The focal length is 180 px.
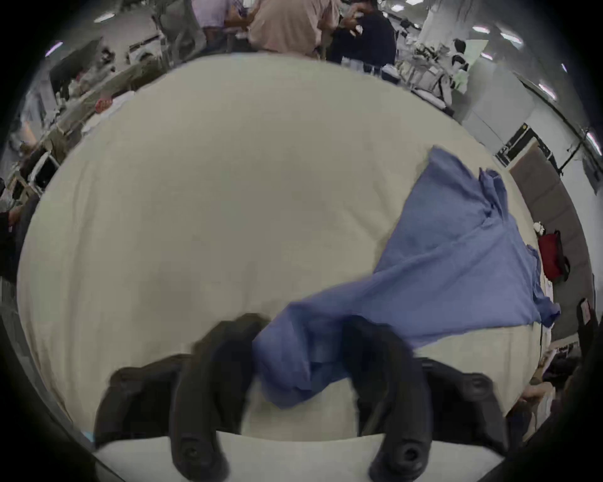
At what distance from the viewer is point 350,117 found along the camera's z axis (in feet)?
0.818

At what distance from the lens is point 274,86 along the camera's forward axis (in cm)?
27.4

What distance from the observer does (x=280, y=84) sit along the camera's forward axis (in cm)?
28.3

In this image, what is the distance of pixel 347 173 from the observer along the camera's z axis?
0.183 meters

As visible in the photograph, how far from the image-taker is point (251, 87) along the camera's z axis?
26.3 centimetres

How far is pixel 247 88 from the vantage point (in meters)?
0.259

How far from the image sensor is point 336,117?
0.240 meters
